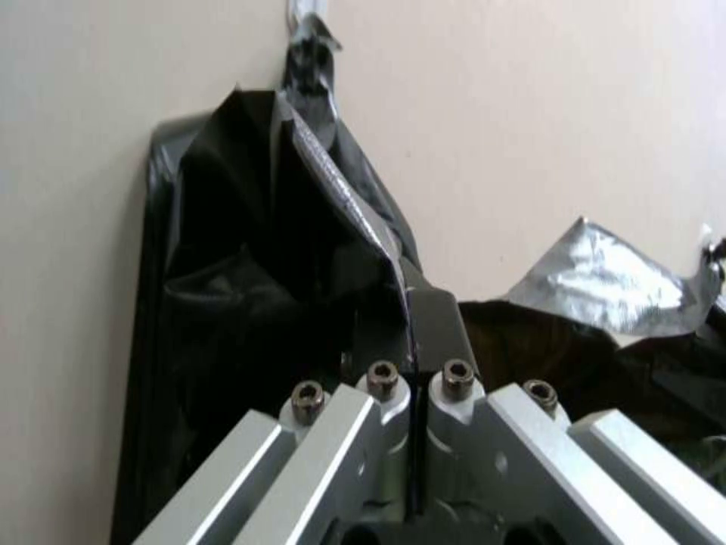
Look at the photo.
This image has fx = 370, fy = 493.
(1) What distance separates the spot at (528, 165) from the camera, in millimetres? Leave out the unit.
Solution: 654
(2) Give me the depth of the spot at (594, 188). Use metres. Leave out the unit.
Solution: 0.786
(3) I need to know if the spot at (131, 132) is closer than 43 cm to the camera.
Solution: Yes.
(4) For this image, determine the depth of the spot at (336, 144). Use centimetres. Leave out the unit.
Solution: 39.7
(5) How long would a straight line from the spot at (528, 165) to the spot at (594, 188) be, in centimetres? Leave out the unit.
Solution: 23.8
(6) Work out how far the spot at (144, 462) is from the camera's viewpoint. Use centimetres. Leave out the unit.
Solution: 29.5
